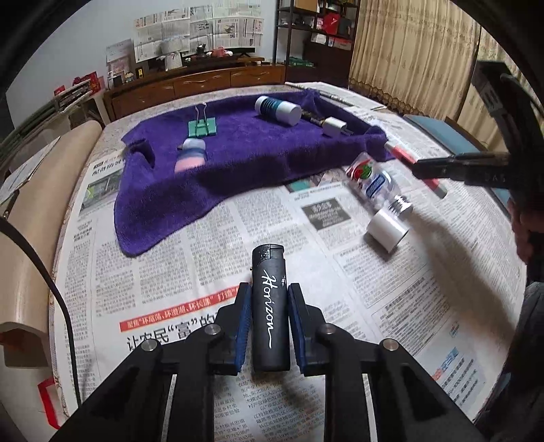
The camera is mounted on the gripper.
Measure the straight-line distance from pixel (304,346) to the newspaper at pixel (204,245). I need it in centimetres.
12.1
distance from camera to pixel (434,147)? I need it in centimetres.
35.1
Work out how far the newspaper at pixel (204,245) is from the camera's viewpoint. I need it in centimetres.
16.4
